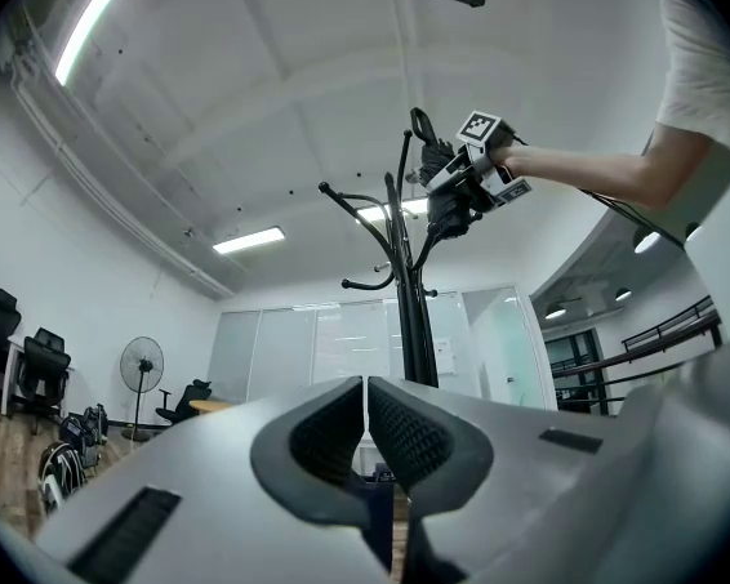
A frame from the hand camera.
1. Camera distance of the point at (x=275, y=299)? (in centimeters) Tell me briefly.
The point at (x=275, y=299) sits 355.6 centimeters from the camera.
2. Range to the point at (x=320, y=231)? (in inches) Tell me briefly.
The range from the camera to the point at (x=320, y=231) is 140.1 inches.
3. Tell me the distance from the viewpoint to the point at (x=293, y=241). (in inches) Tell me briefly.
From the lens, the point at (x=293, y=241) is about 146.6 inches away.
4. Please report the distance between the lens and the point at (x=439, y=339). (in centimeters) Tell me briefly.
From where the picture was taken, the point at (x=439, y=339) is about 264.4 centimeters away.
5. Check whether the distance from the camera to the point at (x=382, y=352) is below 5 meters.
Yes.
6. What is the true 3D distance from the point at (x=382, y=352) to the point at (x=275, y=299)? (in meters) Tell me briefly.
Measured in 3D, the distance from the point at (x=382, y=352) to the point at (x=275, y=299) is 2.251 meters.
